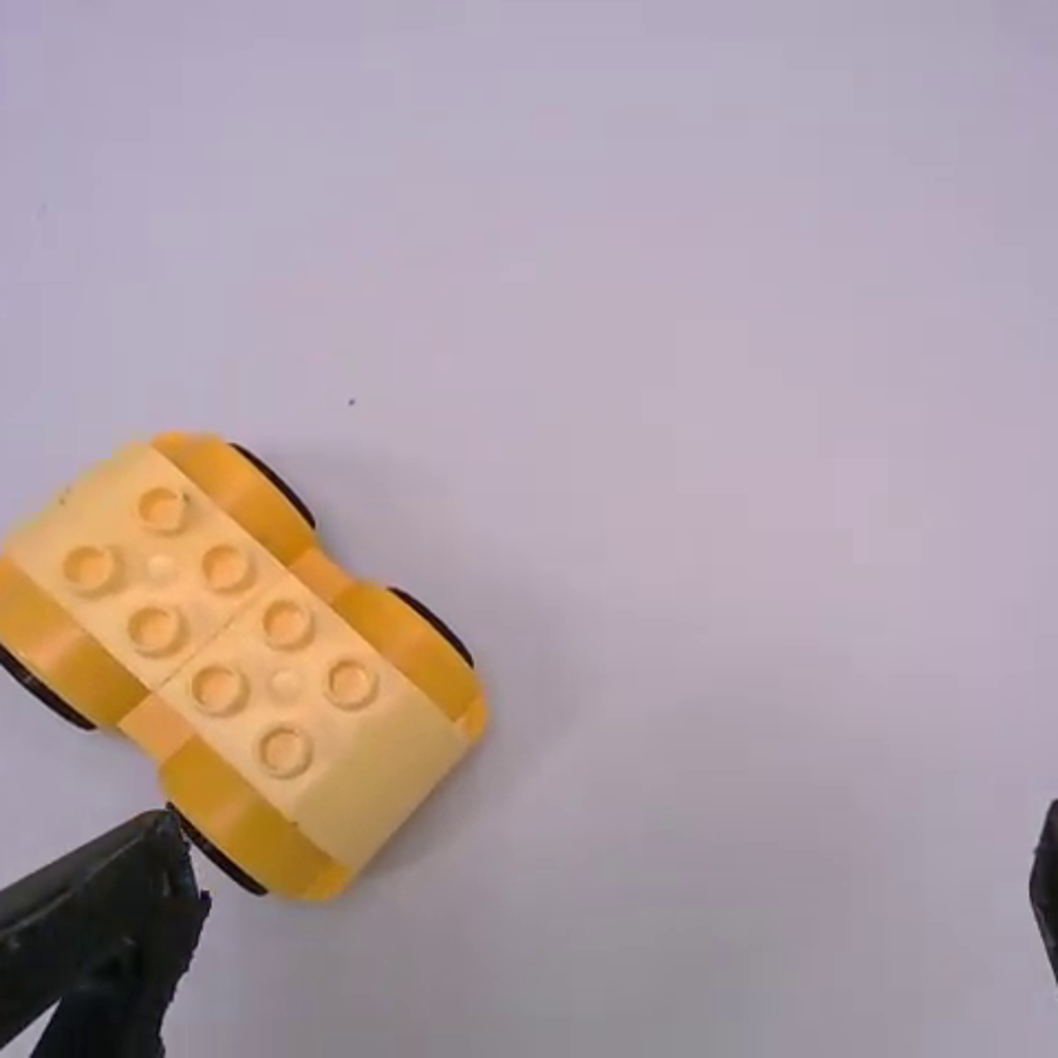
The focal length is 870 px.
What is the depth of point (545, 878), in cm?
19.0
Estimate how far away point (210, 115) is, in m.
0.236
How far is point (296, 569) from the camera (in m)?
0.176
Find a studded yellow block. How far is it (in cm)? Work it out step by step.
Pixel: (173, 600)
Edges: (61, 498), (409, 813)
Apparent span = √((409 − 61)² + (813 − 498)²) = 469 px
True span ≈ 8.7 cm
Distance = focal length × true span ÷ apparent span = 870 × 8.7 ÷ 469 = 16.1 cm
